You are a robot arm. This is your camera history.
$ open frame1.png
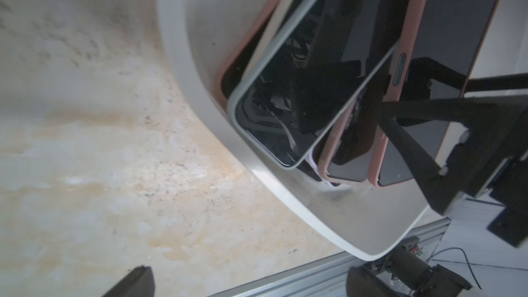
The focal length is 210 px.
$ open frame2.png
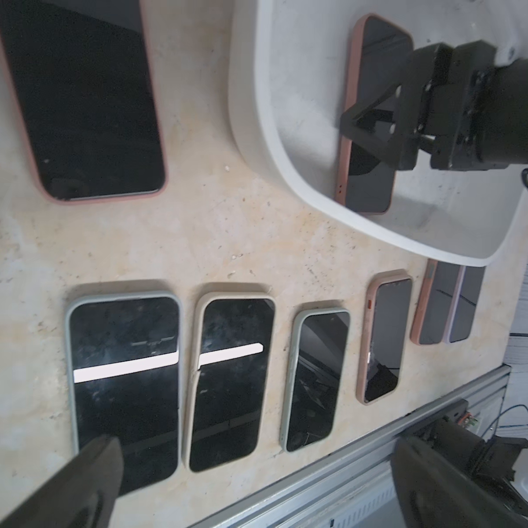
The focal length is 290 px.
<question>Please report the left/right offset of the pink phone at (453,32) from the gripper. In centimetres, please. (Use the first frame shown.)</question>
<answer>Right by 14.3 centimetres</answer>
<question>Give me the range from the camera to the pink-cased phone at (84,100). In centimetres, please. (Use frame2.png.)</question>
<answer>16.4 centimetres</answer>
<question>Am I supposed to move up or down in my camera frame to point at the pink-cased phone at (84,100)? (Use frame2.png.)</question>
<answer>Up</answer>
